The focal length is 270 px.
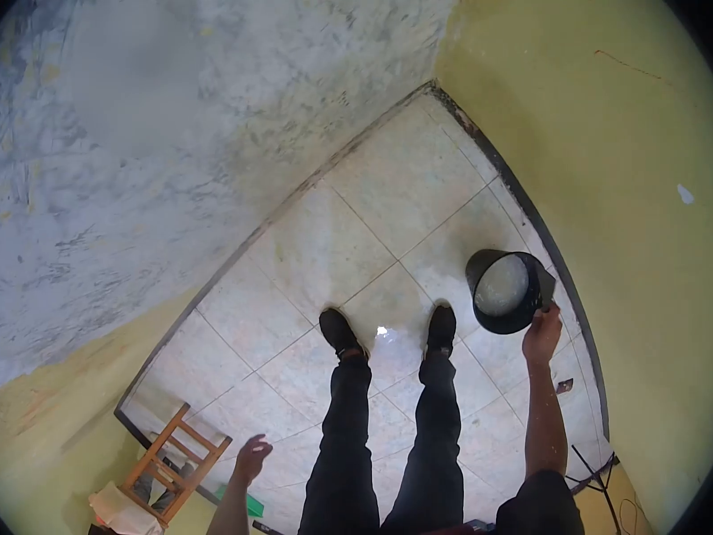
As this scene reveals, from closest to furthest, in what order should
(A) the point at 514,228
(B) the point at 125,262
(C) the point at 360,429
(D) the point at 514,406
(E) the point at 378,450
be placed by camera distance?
(B) the point at 125,262
(C) the point at 360,429
(A) the point at 514,228
(D) the point at 514,406
(E) the point at 378,450

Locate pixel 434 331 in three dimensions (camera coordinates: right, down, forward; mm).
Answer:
(257, 208, 851)

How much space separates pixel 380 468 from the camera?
1160mm

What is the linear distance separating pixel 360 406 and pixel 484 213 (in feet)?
2.357

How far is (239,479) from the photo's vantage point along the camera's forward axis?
40.7 centimetres

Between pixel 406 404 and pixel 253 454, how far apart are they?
0.742 meters

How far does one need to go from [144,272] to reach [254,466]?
0.465 m

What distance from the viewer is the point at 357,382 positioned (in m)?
0.798

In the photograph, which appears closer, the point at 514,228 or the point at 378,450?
the point at 514,228

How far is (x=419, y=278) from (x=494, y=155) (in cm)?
47.7

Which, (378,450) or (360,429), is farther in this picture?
(378,450)

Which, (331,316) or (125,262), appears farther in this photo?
(331,316)

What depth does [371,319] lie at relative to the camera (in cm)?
96.3

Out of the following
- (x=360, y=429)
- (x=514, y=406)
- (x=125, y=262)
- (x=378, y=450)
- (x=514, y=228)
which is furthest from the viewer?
(x=378, y=450)

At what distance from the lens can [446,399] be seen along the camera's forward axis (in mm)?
712

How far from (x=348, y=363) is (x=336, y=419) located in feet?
0.648

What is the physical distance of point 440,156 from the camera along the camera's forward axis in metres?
0.788

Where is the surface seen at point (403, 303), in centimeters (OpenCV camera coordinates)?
(16.4, 12.5, 93.7)

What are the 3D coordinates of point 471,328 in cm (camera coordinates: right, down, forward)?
(42.2, 22.2, 91.8)

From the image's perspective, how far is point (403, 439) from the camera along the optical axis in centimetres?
110.8

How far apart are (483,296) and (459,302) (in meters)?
0.168

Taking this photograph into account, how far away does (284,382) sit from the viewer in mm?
1094

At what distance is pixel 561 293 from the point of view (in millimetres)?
839
